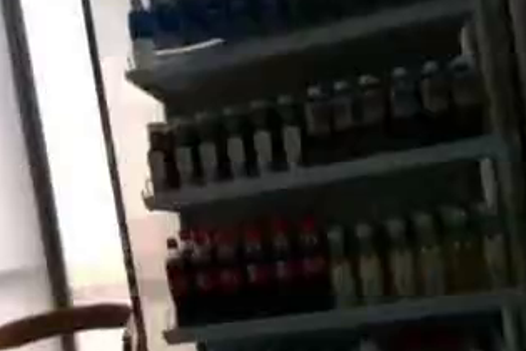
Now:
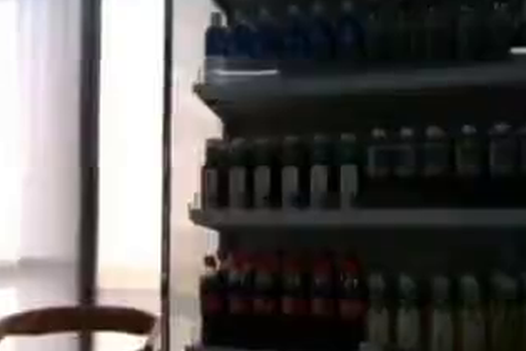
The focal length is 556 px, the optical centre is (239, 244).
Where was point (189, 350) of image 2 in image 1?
[167, 333]
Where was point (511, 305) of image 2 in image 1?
[465, 235]
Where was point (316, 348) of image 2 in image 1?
[289, 309]
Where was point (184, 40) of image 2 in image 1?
[107, 31]
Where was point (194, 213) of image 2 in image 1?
[148, 199]
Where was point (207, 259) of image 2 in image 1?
[169, 242]
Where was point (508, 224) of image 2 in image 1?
[453, 157]
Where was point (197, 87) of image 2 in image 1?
[130, 74]
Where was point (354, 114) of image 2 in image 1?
[288, 75]
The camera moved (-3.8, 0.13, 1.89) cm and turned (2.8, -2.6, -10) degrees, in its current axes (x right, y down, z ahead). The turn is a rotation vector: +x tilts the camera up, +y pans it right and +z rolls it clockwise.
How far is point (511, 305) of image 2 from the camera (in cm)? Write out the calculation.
Match in image 1: (465, 235)
Lens distortion: small
Corrected for the turn = (465, 235) rotated by (-2.8, 2.6, 10) degrees = (491, 305)
Parallax in x = 491 - 511 = -20 px
Pixels from centre = 491 - 239 = 252 px
Depth = (focal length * move right - pixels from centre * move ahead) / parallax = (556 * (-3.8) - 252 * 1.89) / (-20) = (-2112.8 - 476.28) / (-20) = -2589.08 / (-20) = 129.5 cm
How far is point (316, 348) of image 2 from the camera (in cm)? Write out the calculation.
Match in image 1: (289, 309)
Lens distortion: small
Corrected for the turn = (289, 309) rotated by (-2.8, 2.6, 10) degrees = (300, 347)
Parallax in x = 300 - 316 = -16 px
Pixels from centre = 300 - 239 = 61 px
Depth = (focal length * move right - pixels from centre * move ahead) / parallax = (556 * (-3.8) - 61 * 1.89) / (-16) = (-2112.8 - 115.29) / (-16) = -2228.09 / (-16) = 139.3 cm
